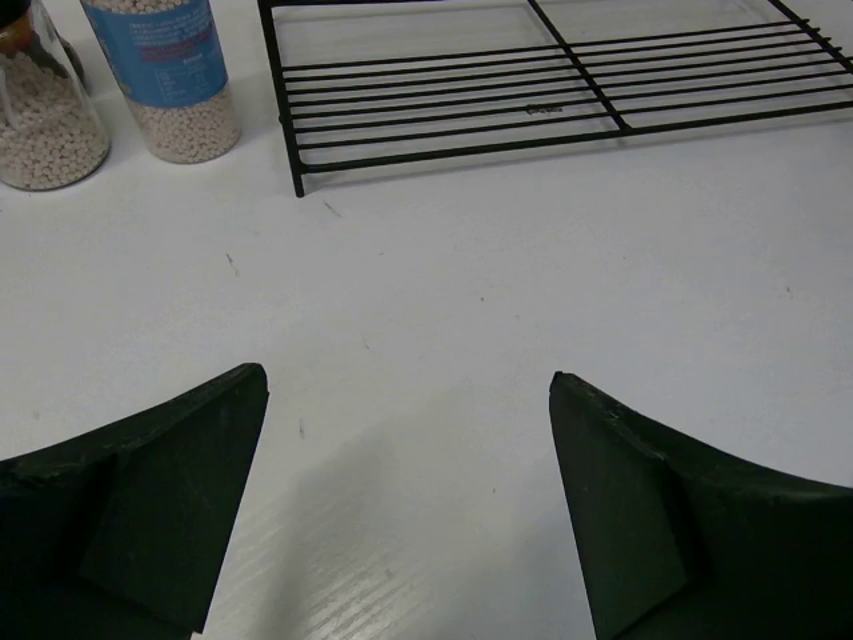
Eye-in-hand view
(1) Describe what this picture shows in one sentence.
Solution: Two dark gripper fingers reach over a scuffed white surface, with a black wire rack and two containers of small pale beads at the far side.
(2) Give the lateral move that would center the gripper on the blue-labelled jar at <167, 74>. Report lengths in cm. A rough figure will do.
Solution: 13 cm left, more or less.
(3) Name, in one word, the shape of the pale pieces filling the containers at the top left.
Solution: Round
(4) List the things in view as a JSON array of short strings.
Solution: ["wire rack", "container with a blue label", "clear glass container of pale beads", "white surface", "two dark gripper fingers"]
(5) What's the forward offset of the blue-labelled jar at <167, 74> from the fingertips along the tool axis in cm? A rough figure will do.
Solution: Still 19 cm.
